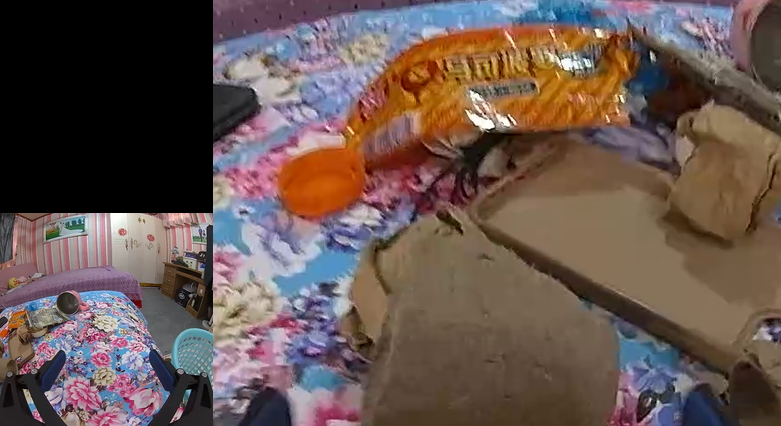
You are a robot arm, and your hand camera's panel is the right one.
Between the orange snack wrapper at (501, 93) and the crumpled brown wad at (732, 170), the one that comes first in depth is the crumpled brown wad.
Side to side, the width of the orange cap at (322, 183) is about four centimetres.
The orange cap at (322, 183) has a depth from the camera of twenty-two centimetres.
